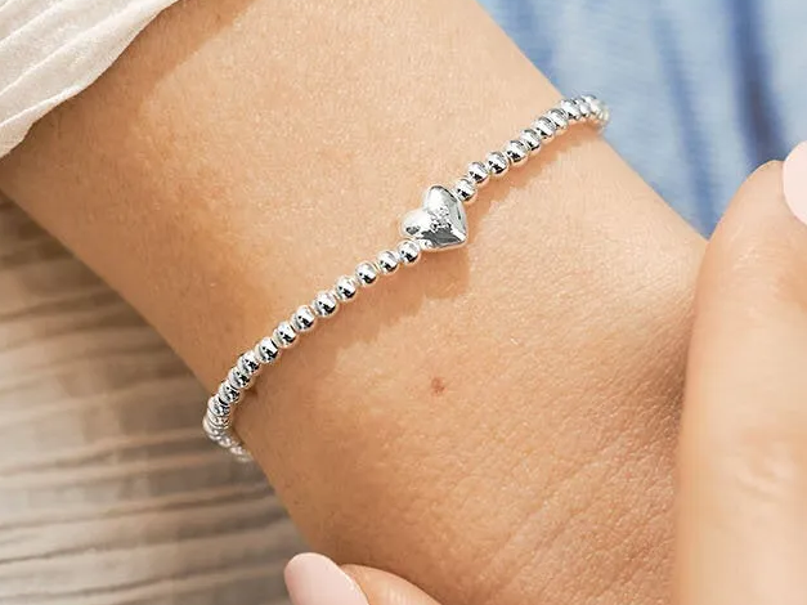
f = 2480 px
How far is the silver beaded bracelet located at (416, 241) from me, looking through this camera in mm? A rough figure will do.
approximately 252 millimetres
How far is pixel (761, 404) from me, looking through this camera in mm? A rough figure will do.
approximately 231 millimetres
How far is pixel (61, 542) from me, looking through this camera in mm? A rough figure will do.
approximately 269 millimetres
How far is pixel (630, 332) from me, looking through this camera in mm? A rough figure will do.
approximately 254 millimetres
